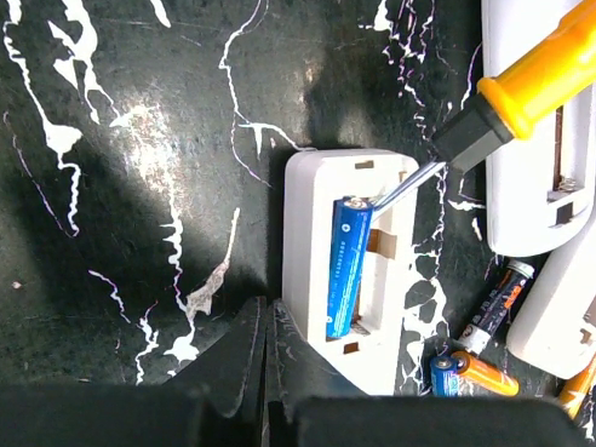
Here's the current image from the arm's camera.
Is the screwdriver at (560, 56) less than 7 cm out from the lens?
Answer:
no
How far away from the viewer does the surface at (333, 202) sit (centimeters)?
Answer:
13.1 cm
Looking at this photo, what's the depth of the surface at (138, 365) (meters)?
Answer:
0.135 m
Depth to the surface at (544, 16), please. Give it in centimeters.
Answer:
15.2 cm
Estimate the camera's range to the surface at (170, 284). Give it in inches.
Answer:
5.3 in
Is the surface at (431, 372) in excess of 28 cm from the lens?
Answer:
no
